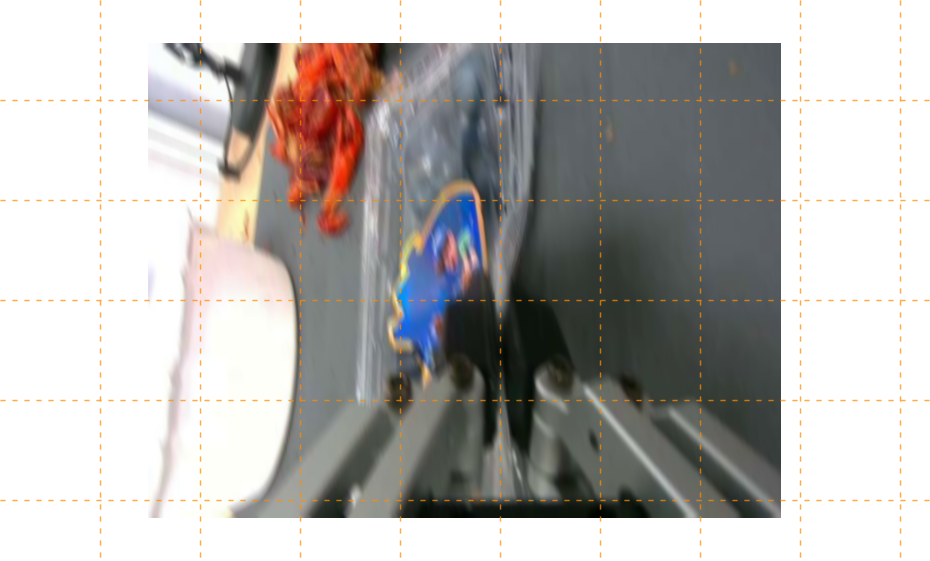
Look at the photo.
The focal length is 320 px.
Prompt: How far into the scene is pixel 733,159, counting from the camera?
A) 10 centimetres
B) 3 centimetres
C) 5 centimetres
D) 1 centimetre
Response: A) 10 centimetres

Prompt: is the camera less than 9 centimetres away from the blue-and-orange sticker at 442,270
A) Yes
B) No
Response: B) No

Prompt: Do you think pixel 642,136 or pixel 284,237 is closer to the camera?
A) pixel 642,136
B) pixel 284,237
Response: A) pixel 642,136

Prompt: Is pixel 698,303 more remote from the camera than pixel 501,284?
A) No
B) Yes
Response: A) No

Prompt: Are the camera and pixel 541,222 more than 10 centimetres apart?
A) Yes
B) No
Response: A) Yes

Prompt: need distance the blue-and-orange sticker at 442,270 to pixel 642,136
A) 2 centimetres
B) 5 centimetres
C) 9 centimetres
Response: C) 9 centimetres

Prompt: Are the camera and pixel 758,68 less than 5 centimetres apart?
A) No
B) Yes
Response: A) No

